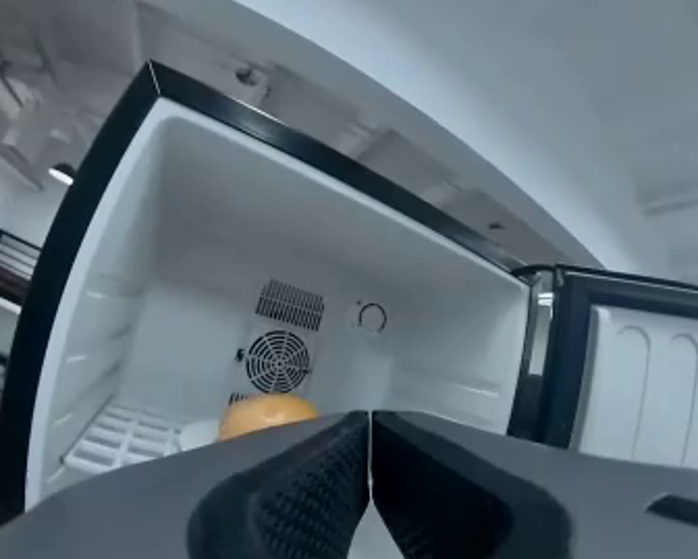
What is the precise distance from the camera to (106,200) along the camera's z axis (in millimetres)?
154

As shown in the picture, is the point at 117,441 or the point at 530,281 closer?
the point at 117,441

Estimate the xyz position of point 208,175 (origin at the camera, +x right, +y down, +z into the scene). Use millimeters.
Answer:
(-107, -77, 220)

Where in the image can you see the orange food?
(266, 412)

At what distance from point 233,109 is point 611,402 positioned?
0.398 m

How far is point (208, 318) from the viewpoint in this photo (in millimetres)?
369

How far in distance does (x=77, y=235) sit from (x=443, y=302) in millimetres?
400

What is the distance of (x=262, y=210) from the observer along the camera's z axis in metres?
0.272

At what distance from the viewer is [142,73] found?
0.523ft

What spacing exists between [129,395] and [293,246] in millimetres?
264

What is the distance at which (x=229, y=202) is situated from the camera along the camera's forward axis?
0.263 m

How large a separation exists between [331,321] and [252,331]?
11.0cm

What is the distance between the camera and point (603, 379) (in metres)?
0.241

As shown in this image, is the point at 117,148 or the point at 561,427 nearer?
the point at 117,148

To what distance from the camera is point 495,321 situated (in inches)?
13.64

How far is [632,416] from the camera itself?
0.719 feet

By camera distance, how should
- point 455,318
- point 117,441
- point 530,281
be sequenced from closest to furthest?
point 117,441
point 530,281
point 455,318

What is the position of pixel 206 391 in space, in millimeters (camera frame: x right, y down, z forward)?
(-175, 139, 363)
